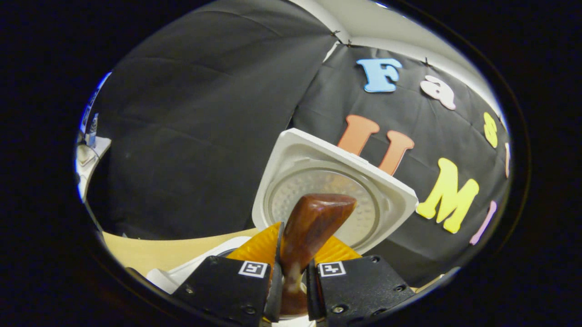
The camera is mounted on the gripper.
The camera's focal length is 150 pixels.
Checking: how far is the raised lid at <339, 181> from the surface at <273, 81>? ~26.6 in
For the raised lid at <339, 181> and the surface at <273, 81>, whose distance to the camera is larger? The surface at <273, 81>
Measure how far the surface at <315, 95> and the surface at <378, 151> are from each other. ~16.5 in
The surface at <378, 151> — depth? ~20.4 in
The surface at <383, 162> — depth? ~19.7 in
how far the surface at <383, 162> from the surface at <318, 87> ~20.0 in
